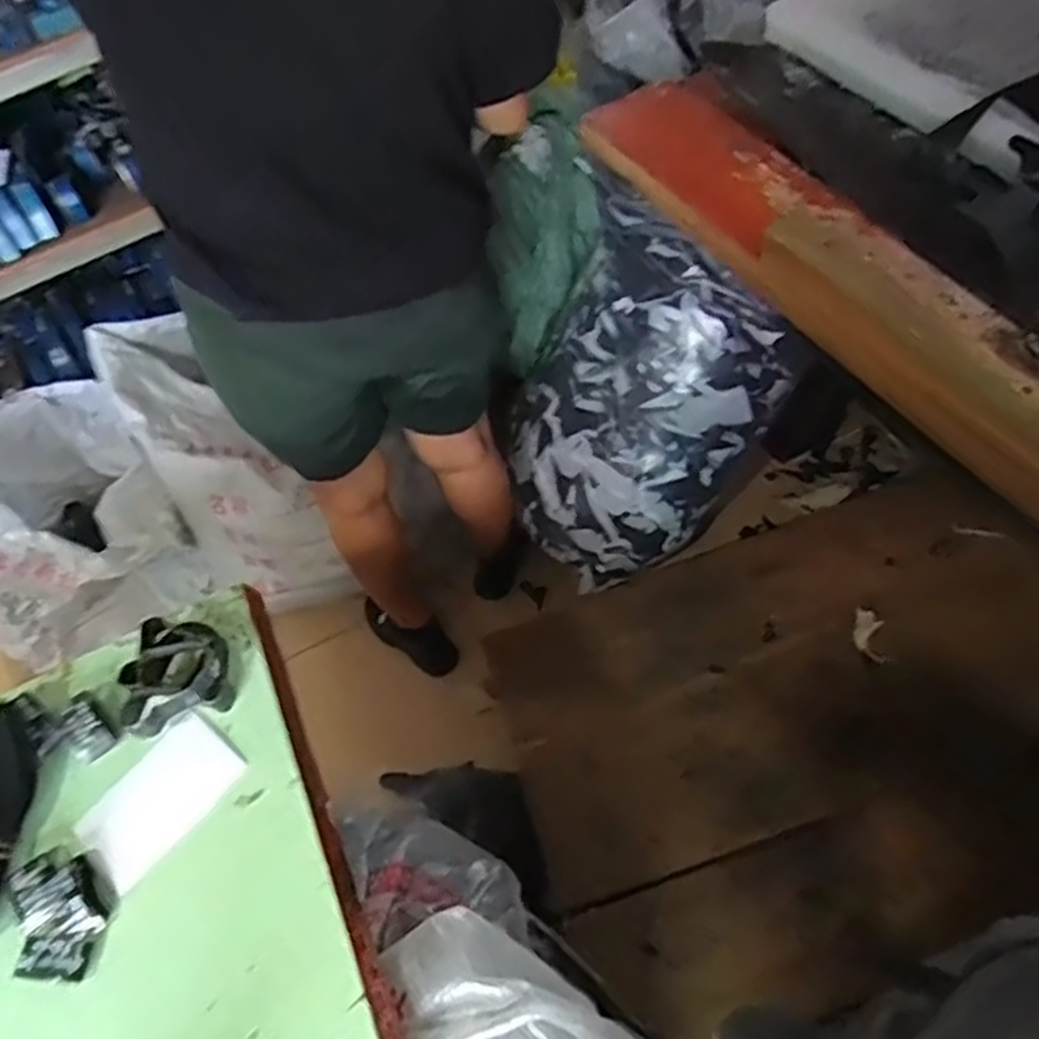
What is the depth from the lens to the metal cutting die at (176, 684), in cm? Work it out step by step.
Edges: (153, 617), (153, 736)
Actual size across the line of sight ~ 12.7 cm
Size in the image = 736 - 617 = 119 px
Focal length ~ 830 px
Depth = focal length * actual size / size in the image = 830 * 12.7 / 119 = 88.6 cm
